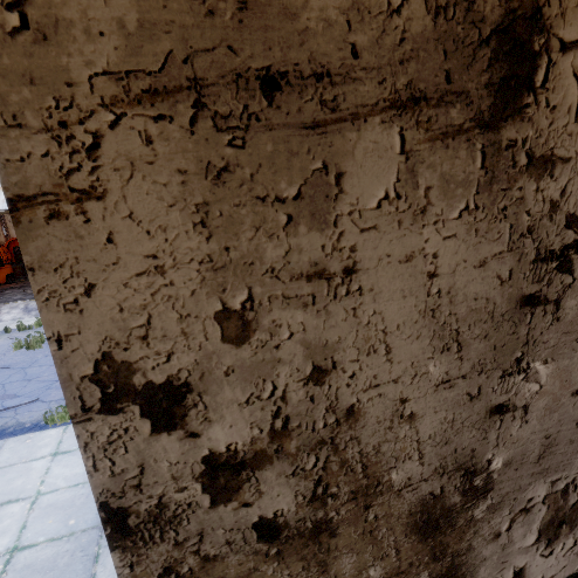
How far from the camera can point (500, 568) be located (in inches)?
78.1

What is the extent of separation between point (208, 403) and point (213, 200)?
66 centimetres

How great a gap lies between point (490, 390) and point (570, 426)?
0.68 meters

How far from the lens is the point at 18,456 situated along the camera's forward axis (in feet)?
20.3

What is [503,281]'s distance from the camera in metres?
1.58

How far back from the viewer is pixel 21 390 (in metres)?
8.84

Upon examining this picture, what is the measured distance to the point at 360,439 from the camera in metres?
1.50

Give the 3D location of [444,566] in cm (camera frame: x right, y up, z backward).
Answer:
(81, -146, -182)

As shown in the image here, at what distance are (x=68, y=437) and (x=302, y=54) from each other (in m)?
7.65

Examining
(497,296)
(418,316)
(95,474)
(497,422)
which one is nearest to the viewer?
(95,474)

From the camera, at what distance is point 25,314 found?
1625 cm

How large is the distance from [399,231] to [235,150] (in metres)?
0.63

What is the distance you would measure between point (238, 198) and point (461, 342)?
43.1 inches

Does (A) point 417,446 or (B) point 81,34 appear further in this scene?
(A) point 417,446

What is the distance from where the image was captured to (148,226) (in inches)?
43.5

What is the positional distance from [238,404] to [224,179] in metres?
0.74

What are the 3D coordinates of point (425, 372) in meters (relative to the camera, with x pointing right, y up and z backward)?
(0.57, -0.36, -1.54)

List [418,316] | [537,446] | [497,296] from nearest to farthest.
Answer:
1. [418,316]
2. [497,296]
3. [537,446]

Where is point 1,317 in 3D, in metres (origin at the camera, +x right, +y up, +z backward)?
(-12.17, -1.28, -15.98)

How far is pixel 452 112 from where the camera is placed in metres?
1.35

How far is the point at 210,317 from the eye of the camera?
3.96ft

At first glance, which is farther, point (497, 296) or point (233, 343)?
point (497, 296)

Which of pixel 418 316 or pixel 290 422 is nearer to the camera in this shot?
pixel 290 422
